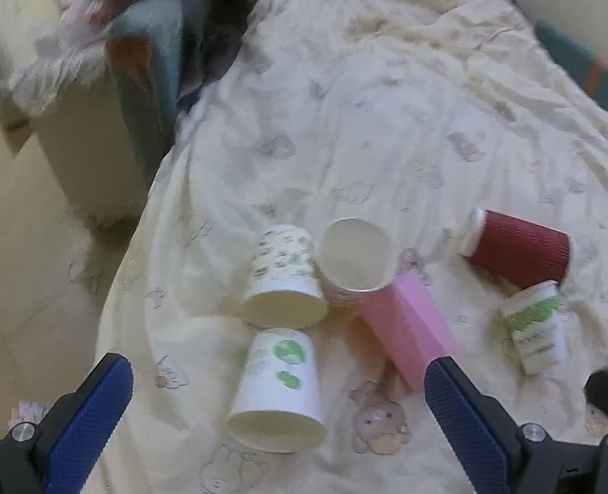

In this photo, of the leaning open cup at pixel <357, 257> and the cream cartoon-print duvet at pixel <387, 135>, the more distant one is the cream cartoon-print duvet.
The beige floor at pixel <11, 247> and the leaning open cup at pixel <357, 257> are 123.9 centimeters apart.
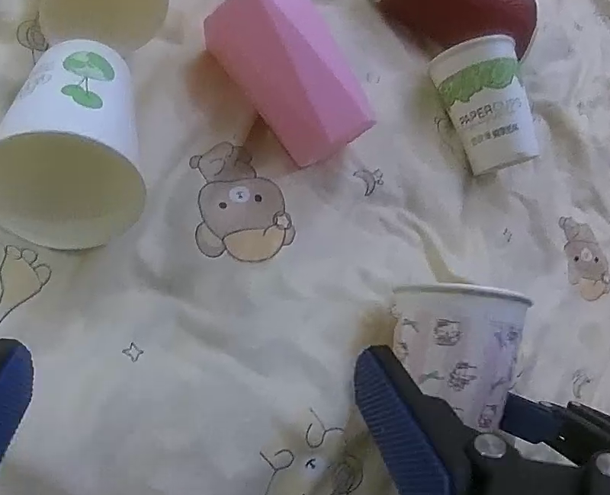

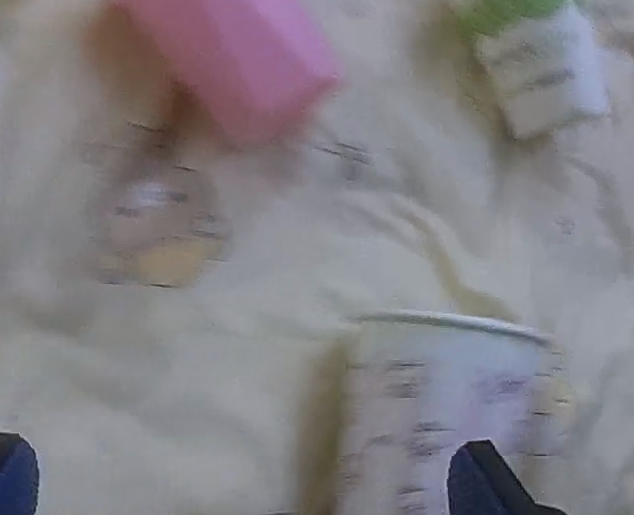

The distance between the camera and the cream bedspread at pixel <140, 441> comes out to 18.1 centimeters.
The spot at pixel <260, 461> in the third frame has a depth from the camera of 18.7 centimeters.
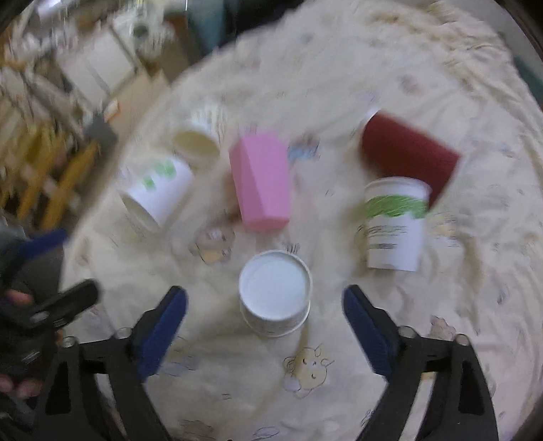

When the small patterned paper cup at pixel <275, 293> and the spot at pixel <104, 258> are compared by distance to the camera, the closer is the small patterned paper cup at pixel <275, 293>.
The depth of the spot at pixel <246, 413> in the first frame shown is 19.9 centimeters.
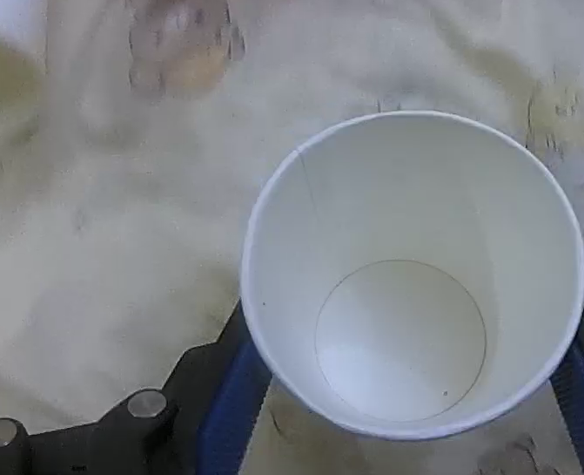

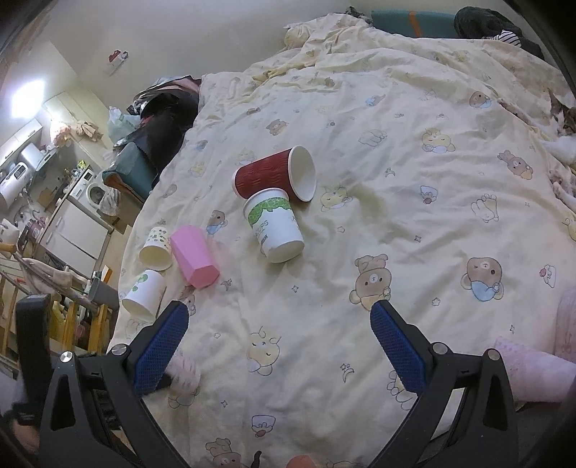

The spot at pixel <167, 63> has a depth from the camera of 105.4 centimeters.
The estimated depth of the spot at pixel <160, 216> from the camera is 47.7 centimeters.
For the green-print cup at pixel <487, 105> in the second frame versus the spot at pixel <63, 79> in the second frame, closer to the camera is the spot at pixel <63, 79> in the second frame.
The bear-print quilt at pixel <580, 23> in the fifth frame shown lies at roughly 21.1 centimeters from the camera.
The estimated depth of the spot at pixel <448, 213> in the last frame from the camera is 21.7 centimeters.
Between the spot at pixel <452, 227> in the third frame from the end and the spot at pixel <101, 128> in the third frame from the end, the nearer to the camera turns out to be the spot at pixel <452, 227> in the third frame from the end.
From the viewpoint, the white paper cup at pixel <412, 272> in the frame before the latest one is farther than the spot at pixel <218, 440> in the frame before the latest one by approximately 5.5 centimeters.
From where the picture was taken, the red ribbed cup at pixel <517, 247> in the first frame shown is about 32.7 centimeters away.
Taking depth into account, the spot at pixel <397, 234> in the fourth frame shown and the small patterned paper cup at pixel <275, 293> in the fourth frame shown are 11.9 centimeters apart.
